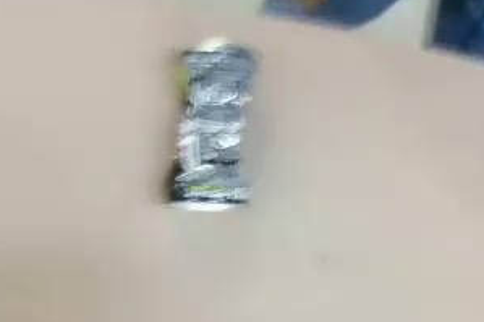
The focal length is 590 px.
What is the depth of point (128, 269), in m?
0.389
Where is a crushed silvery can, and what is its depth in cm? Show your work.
Location: (217, 70)
Endpoints: (207, 210), (216, 40)
Size in pixels = √((216 - 207)² + (210 - 40)²) = 170 px
True size ≈ 10.7 cm
Distance = focal length × true size / size in pixels = 590 × 10.7 / 170 = 37.1 cm
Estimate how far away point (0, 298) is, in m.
0.379
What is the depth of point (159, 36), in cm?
39.5
